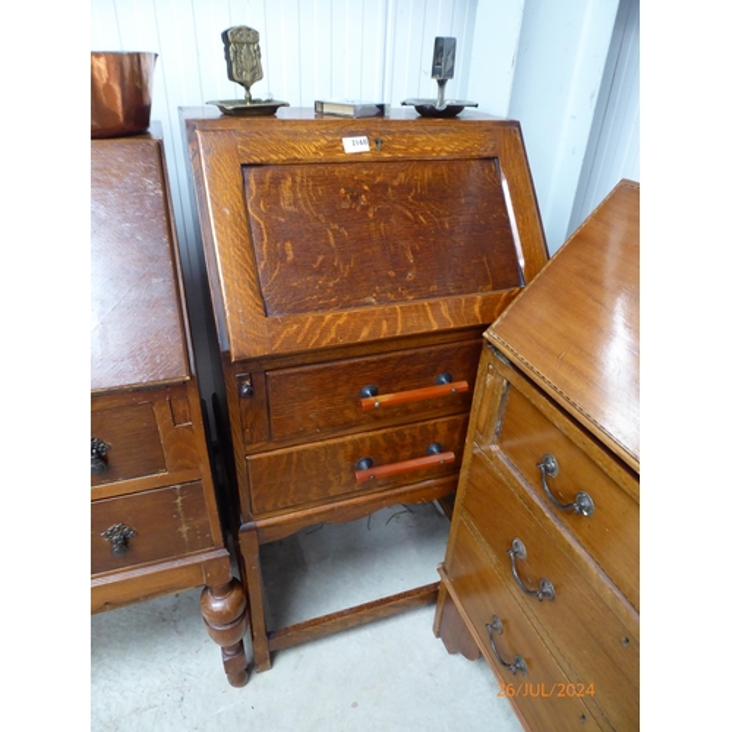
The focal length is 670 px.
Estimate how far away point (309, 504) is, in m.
1.308
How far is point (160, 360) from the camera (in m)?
0.982
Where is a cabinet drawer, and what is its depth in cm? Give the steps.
Position in the image: (567, 483)
Edge pixels: (505, 401), (637, 606)
Apparent size = √((637 - 505)² + (606 - 401)²) = 244 px
Physical size ≈ 35.9 cm
Depth = focal length · physical size / apparent size = 670 · 35.9 / 244 = 98.6 cm
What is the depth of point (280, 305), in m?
1.092
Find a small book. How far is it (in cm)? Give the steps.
Position in the image: (352, 107)
Edge pixels: (315, 106), (388, 110)
Apparent size = √((388 - 315)² + (110 - 106)²) = 73 px
Physical size ≈ 13.4 cm
Depth = focal length · physical size / apparent size = 670 · 13.4 / 73 = 123.0 cm
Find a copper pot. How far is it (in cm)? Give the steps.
Position in the image: (120, 92)
Edge pixels: (114, 136), (126, 51)
Apparent size = √((126 - 114)² + (136 - 51)²) = 86 px
Physical size ≈ 13.3 cm
Depth = focal length · physical size / apparent size = 670 · 13.3 / 86 = 103.6 cm
